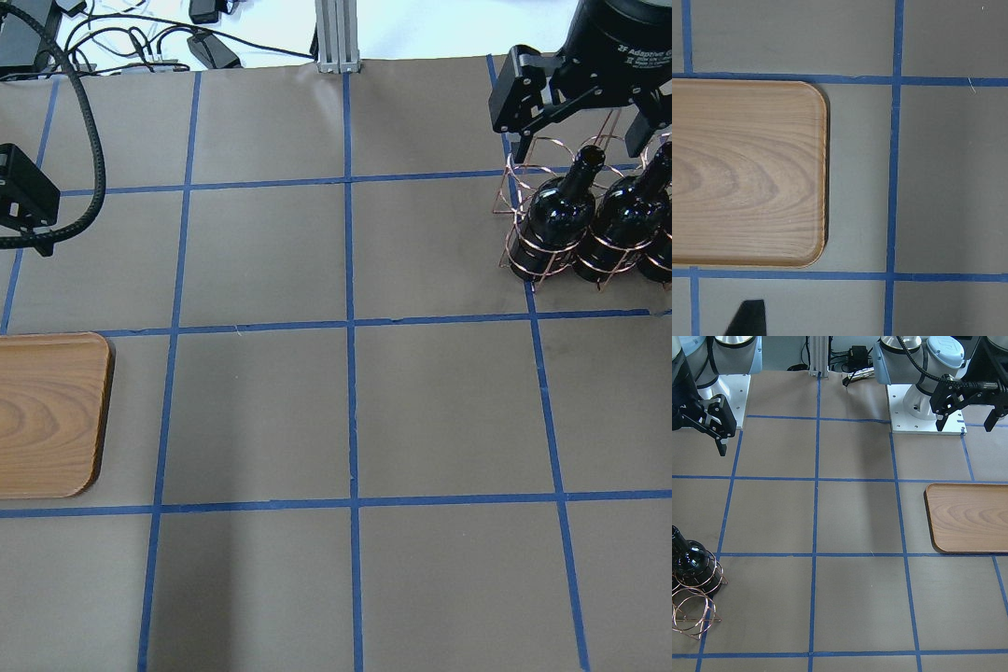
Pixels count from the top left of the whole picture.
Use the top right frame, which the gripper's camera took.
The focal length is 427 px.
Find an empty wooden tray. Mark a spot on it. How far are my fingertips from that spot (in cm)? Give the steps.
Where the fingertips would meet: at (892, 309), depth ~ 16.0 cm
Empty wooden tray: at (697, 168), depth ~ 51.3 cm
Ahead = object depth - fingertip depth = 51.3 - 16.0 = 35.3 cm
Right of the fingertips ~ -20.7 cm
Down from the fingertips ~ -4.2 cm
Distance = sqrt(ahead**2 + right**2 + down**2) = sqrt(35.3**2 + (-20.7)**2 + (-4.2)**2) = 41.1 cm
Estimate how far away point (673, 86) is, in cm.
50.1
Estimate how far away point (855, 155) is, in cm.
51.2
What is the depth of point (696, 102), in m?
0.504
